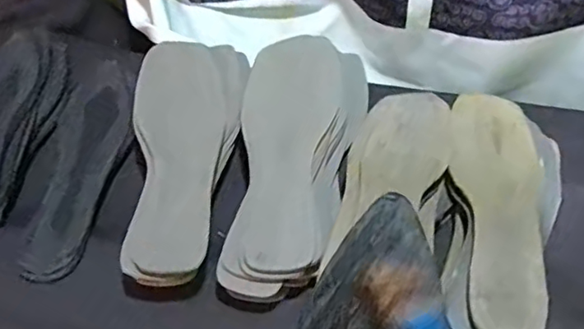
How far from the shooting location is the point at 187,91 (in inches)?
22.19

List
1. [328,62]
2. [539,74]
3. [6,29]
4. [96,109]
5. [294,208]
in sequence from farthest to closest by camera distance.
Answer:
[539,74] > [6,29] > [96,109] > [328,62] > [294,208]

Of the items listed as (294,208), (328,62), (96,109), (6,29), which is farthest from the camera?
(6,29)

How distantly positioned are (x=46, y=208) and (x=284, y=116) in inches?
10.03

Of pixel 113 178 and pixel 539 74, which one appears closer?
pixel 113 178

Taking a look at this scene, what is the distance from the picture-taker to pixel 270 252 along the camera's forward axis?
0.483 m

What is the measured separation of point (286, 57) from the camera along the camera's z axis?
58.6 cm

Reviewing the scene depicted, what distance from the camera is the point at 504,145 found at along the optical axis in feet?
1.786

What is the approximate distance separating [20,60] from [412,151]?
0.452 metres

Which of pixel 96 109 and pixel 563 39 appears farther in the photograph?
pixel 563 39

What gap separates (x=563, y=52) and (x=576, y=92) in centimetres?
6.2

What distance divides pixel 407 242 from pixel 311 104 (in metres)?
0.269

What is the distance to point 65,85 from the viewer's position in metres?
0.653

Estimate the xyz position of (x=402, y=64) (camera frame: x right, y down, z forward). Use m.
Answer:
(0.156, -0.141, 0.813)

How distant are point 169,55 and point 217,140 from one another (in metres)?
0.113

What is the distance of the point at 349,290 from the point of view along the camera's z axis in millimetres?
306

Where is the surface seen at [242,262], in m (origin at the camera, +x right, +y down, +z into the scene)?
(-0.041, 0.081, 0.477)

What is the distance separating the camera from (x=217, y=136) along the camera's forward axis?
0.545m

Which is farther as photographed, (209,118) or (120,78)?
(120,78)

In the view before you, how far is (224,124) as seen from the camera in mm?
551

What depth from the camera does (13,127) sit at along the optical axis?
0.613m

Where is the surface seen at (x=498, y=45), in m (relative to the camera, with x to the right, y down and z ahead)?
(0.267, -0.154, 0.748)

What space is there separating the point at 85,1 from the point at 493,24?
569mm
